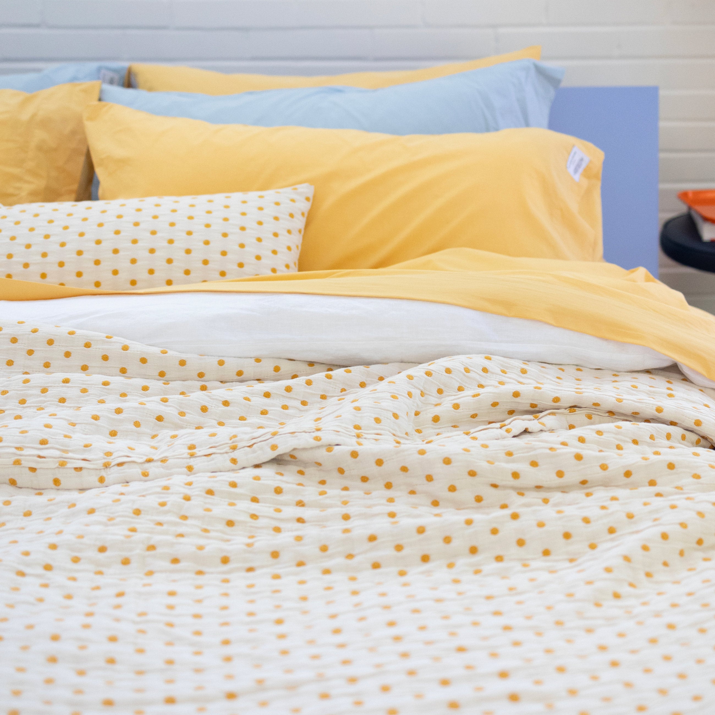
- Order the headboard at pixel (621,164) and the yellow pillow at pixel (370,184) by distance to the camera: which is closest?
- The nearer one is the yellow pillow.
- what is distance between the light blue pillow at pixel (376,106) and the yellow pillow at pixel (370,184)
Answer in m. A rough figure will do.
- I'd say 0.17 m.
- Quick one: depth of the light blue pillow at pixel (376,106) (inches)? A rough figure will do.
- It's roughly 59 in from the lens.
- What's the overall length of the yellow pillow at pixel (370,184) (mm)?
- It's 677 mm long.
